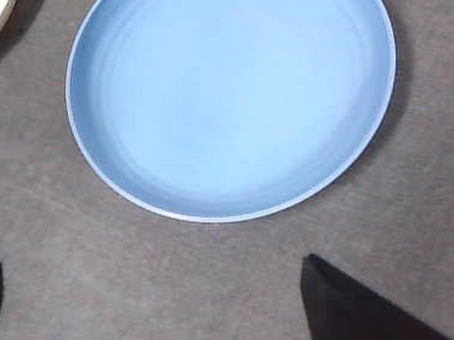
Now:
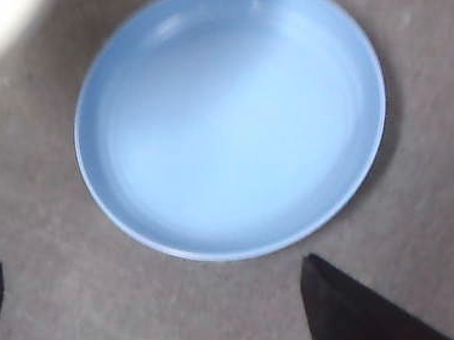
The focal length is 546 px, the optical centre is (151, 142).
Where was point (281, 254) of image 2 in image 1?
[279, 216]
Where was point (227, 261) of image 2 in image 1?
[223, 224]
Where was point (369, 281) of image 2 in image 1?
[370, 249]
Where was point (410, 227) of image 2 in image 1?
[416, 192]
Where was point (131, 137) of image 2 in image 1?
[126, 94]
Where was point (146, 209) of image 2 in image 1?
[140, 168]
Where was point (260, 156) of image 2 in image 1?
[261, 115]
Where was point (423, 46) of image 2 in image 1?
[436, 3]
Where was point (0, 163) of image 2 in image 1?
out of view
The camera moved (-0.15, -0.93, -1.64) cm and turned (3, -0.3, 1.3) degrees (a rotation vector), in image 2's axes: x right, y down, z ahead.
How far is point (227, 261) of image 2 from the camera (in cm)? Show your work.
In image 1: (223, 224)
Lens distortion: small
Without the rotation = (223, 224) rotated by (-3, 0.3, -1.3) degrees = (229, 252)
Shift in y = 252 - 261 = -9 px, too small to triangulate
Estimated depth ≈ 34.0 cm
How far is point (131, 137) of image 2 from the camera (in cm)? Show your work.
In image 1: (126, 94)
Lens distortion: small
Without the rotation = (126, 94) rotated by (-3, 0.3, -1.3) degrees = (128, 123)
Shift in y = 123 - 137 = -14 px
Pixels from centre = 123 - 142 = -19 px
Depth = (focal length * move down - pixels from centre * move ahead) / shift = (546 * (-0.93) - (-19) * (-1.64)) / (-14) = (-507.78 - 31.16) / (-14) = -538.94 / (-14) = 38.5 cm
